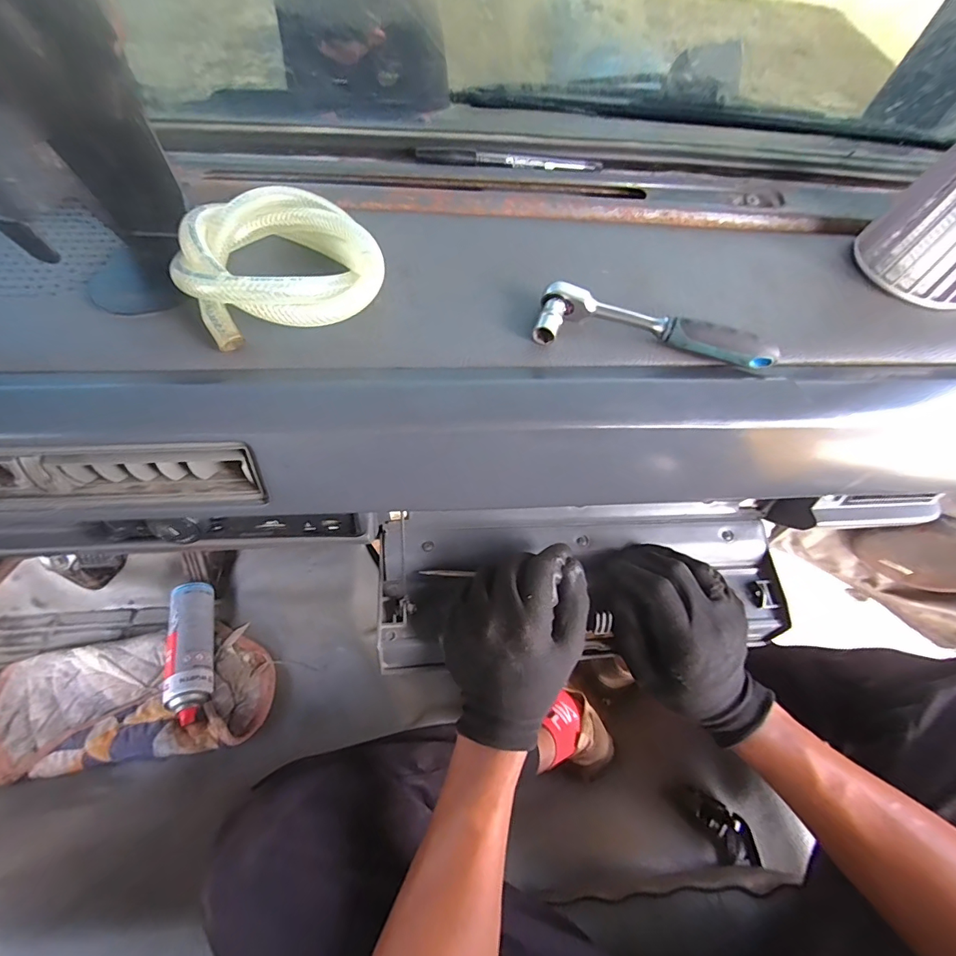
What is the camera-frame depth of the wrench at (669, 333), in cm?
25.4
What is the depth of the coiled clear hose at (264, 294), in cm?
25.0
